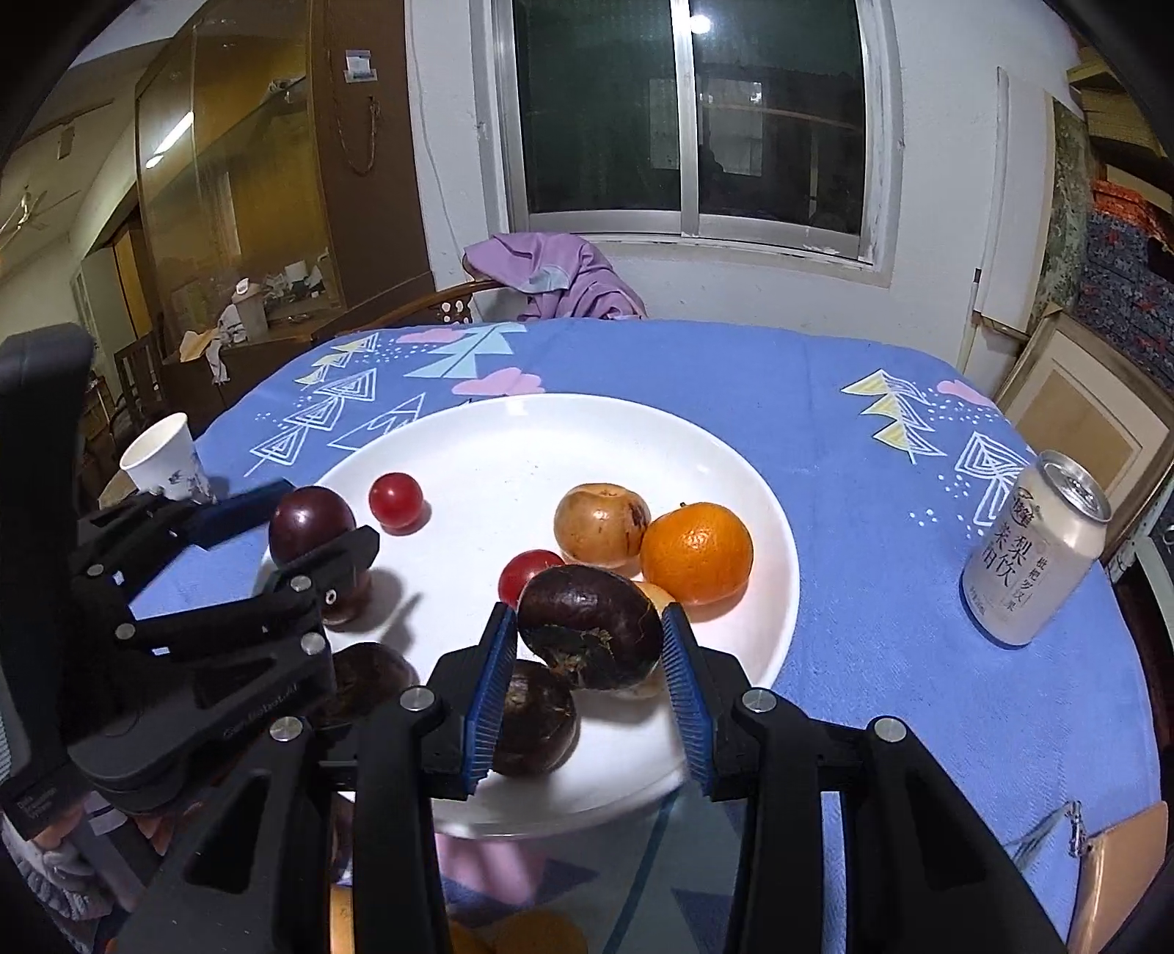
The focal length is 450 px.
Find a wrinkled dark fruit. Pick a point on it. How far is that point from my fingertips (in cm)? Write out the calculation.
Where the fingertips would meet: at (593, 625), depth ≈ 12.9 cm
Wrinkled dark fruit: at (591, 628), depth ≈ 10.7 cm
Ahead = object depth - fingertip depth = 10.7 - 12.9 = -2.2 cm
Right of the fingertips ≈ -0.1 cm
Down from the fingertips ≈ -0.6 cm
Distance = sqrt(ahead^2 + right^2 + down^2) = sqrt((-2.2)^2 + (-0.1)^2 + (-0.6)^2) = 2.3 cm
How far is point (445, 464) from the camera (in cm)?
27.4
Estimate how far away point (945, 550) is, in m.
0.208
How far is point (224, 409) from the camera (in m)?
1.100
